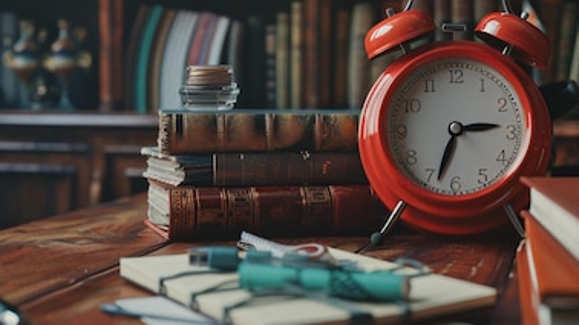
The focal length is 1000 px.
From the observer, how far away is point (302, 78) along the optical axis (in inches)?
103

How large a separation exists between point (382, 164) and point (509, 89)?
0.18 meters

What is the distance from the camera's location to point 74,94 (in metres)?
2.84

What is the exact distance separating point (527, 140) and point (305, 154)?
10.8 inches

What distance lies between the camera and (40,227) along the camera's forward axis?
1351mm

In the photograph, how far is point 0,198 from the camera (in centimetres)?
279

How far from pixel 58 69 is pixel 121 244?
1.67 meters

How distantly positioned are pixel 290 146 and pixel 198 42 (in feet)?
4.89

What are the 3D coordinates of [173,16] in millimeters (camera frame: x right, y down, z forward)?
(-318, -402, 2732)

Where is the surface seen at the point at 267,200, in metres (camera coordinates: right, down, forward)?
(-0.03, 0.05, 1.22)

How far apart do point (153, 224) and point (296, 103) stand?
133 centimetres

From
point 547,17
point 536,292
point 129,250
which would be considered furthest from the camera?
point 547,17

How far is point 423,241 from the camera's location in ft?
3.94

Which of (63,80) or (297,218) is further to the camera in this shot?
(63,80)

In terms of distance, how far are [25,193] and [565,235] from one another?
218 centimetres

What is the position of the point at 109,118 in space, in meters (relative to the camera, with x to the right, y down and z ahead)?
(-0.47, -0.11, 2.62)

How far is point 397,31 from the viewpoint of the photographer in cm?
118

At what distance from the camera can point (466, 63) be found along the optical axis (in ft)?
3.93

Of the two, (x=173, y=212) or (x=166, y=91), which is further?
(x=166, y=91)

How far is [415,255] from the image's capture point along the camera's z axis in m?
1.11

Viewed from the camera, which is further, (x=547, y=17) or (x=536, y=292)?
(x=547, y=17)

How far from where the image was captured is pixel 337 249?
112 cm

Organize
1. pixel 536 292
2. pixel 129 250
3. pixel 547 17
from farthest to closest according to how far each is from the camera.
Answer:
pixel 547 17 > pixel 129 250 > pixel 536 292
